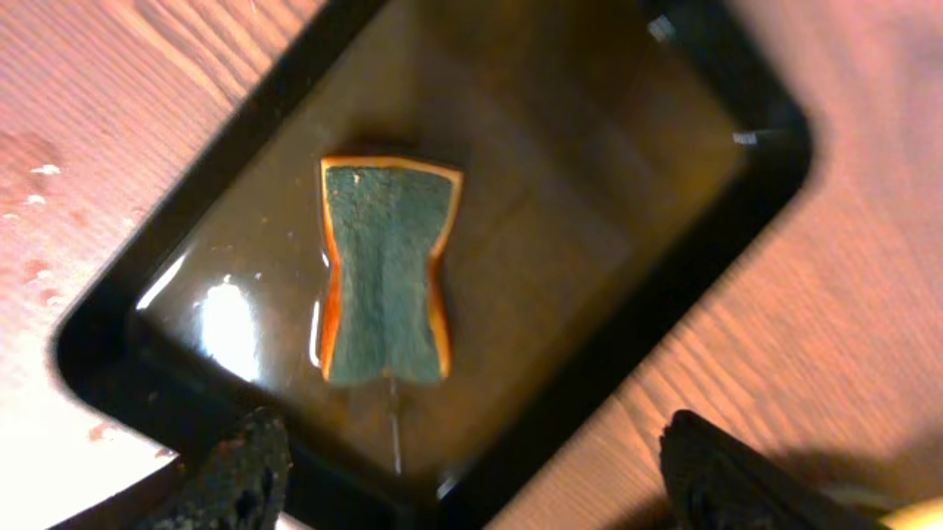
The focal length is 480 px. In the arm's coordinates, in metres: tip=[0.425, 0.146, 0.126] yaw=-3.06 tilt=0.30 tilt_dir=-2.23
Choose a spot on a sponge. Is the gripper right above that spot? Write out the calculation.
Sponge: pixel (388, 193)
Spot straight below the gripper: (419, 289)
Offset right in the picture ≈ -0.012 m
Offset up in the picture ≈ 0.039 m
Picture right, in the arm's axes = (cos(yaw), sin(yaw)) = (cos(-3.06), sin(-3.06)) = (-0.997, -0.082)
Picture up, in the arm's axes = (-sin(yaw), cos(yaw)) = (0.082, -0.997)
Move = offset right · picture right + offset up · picture up = -0.012 · (-0.997, -0.082) + 0.039 · (0.082, -0.997) = (0.015, -0.038) m
Goal = tip + move = (0.425, 0.146) + (0.015, -0.038) = (0.440, 0.108) m
Length of the move = √(0.015² + (-0.038)²) = 0.041 m
Lined up (within 0.02 m)? 0.041 ≥ 0.02, so no
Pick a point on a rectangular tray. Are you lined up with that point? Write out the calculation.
Rectangular tray: pixel (417, 81)
Spot straight below the gripper: (419, 289)
Offset right in the picture ≈ 0.003 m
Offset up in the picture ≈ 0.083 m
Picture right, in the arm's axes = (cos(yaw), sin(yaw)) = (cos(-3.06), sin(-3.06)) = (-0.997, -0.082)
Picture up, in the arm's axes = (-sin(yaw), cos(yaw)) = (0.082, -0.997)
Move = offset right · picture right + offset up · picture up = 0.003 · (-0.997, -0.082) + 0.083 · (0.082, -0.997) = (0.004, -0.083) m
Goal = tip + move = (0.425, 0.146) + (0.004, -0.083) = (0.429, 0.063) m
Length of the move = √(0.004² + (-0.083)²) = 0.083 m
Lined up (within 0.02 m)? 0.083 ≥ 0.02, so no
